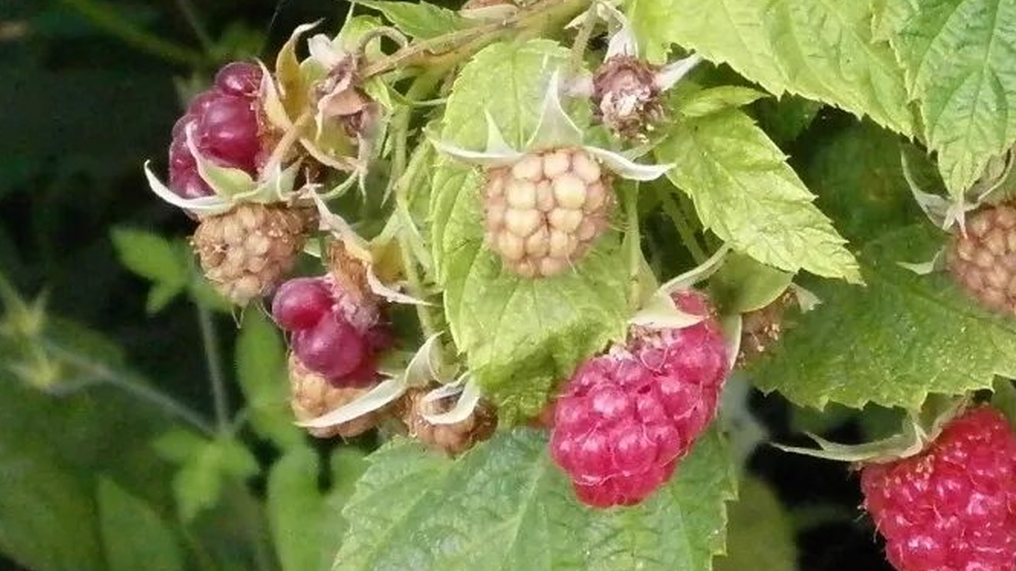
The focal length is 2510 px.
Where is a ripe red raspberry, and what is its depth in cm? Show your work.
Pixel: (640, 408)
Opposite edges: (576, 493), (714, 312)
Apparent size = √((714 − 576)² + (493 − 312)²) = 228 px
Real size ≈ 2.1 cm
Distance from the camera = focal length × real size / apparent size = 2510 × 2.1 / 228 = 23.1 cm
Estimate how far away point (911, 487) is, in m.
0.276
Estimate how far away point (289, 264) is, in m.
0.245
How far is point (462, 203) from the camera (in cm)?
23.5
